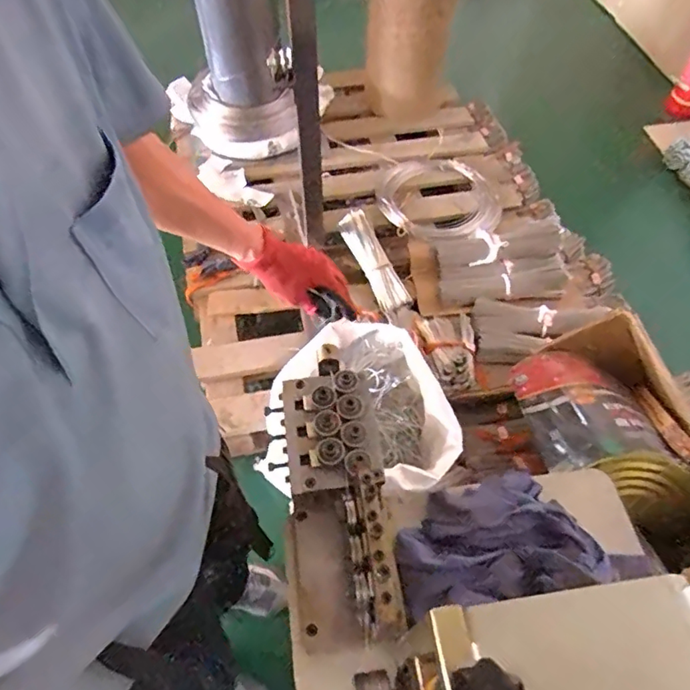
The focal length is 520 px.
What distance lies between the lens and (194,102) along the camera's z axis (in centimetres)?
168.5

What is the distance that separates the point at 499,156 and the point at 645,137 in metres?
0.668

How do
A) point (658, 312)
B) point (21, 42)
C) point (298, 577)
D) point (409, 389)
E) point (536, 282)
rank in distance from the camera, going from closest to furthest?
1. point (21, 42)
2. point (298, 577)
3. point (409, 389)
4. point (536, 282)
5. point (658, 312)

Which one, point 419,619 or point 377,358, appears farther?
point 377,358

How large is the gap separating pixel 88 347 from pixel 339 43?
7.028ft

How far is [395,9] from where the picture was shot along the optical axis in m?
1.835

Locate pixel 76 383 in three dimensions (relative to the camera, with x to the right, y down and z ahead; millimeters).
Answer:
(-135, 20, 265)

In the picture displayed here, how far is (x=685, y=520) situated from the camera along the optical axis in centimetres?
85.1

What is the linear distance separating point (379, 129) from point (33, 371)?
6.230ft

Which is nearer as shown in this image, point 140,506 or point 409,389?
point 140,506

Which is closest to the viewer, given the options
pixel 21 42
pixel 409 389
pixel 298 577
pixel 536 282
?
pixel 21 42

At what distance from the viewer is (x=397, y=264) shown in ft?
5.088

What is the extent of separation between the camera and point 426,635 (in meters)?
0.563

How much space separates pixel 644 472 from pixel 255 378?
0.861m

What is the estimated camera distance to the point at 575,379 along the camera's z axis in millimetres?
1074

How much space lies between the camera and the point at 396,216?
1.596 meters

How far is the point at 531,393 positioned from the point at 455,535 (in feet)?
1.867

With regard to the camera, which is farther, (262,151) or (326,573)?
(262,151)

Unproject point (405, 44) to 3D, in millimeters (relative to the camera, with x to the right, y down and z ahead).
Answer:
(217, -1081, 1889)

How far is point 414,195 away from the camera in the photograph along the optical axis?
5.535 ft

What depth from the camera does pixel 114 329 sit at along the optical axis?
0.956 ft

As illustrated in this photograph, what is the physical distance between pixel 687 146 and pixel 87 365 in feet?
7.147

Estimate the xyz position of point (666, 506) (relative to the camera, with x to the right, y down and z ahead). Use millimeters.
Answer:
(534, 268, 871)
